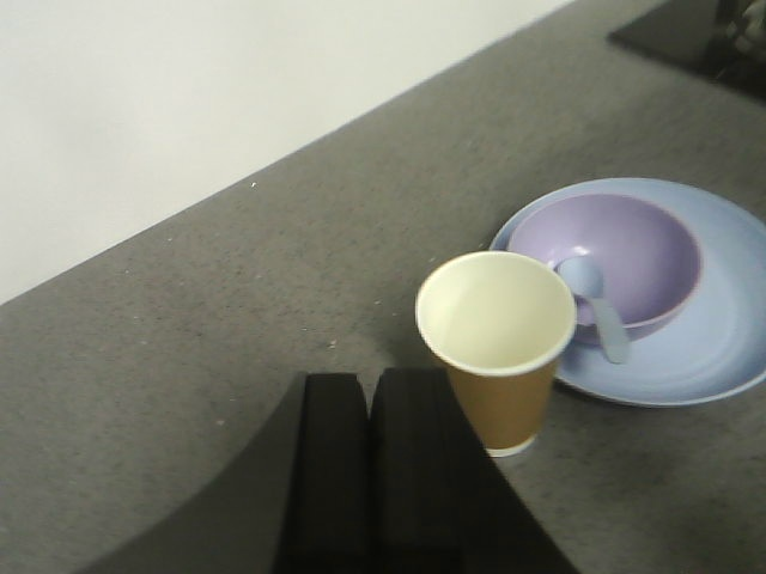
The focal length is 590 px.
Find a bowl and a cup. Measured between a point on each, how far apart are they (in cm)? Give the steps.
Bowl: pixel (648, 254), depth ≈ 46.9 cm
Cup: pixel (496, 313), depth ≈ 38.5 cm
Difference across the image ≈ 14.1 cm
Depth difference = 46.9 − 38.5 = 8.4 cm
Distance = √(difference across the image² + depth difference²) = √(14.1² + 8.4²) = 16.4 cm
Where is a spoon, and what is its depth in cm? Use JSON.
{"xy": [581, 274], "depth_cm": 48.3}
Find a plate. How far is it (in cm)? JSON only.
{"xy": [706, 355], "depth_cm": 42.9}
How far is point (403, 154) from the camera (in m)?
0.654
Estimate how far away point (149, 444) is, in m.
0.471
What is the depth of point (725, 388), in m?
0.393
